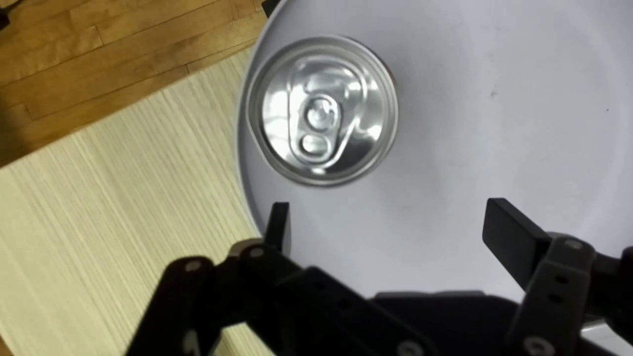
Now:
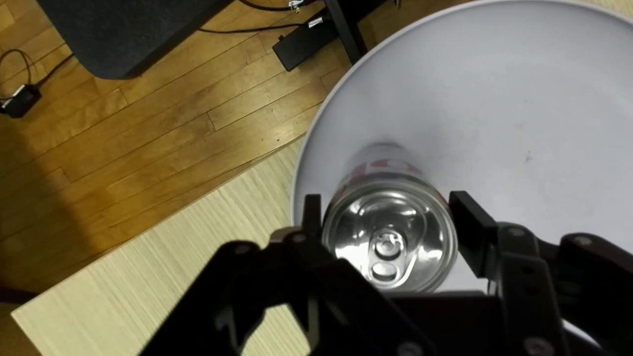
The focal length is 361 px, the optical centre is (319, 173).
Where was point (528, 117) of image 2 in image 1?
[499, 47]
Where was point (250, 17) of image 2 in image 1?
out of view
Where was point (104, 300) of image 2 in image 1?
[24, 205]
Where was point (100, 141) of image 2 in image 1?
[68, 79]
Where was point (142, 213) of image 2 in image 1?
hidden
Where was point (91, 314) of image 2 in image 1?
[9, 219]
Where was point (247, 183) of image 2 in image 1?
[195, 88]
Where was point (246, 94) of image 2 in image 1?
[229, 51]
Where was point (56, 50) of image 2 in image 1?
out of view
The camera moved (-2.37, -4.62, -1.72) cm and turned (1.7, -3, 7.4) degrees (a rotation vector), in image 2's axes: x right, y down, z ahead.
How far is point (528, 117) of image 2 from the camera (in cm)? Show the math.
In image 1: (499, 47)
Lens distortion: small
Without the rotation = (499, 47) rotated by (-1.7, 3, -7.4) degrees = (503, 32)
Disparity in y = 32 - 117 = -85 px
Pixels from centre = 32 - 173 = -141 px
Depth = (focal length * move down - pixels from centre * move ahead) / disparity = (361 * (-4.62) - (-141) * (-1.72)) / (-85) = (-1667.82 - 242.52) / (-85) = -1910.34 / (-85) = 22.5 cm
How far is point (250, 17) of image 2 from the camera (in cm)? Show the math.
In image 1: out of view, so can't triangulate
Estimated depth ~ 93.7 cm
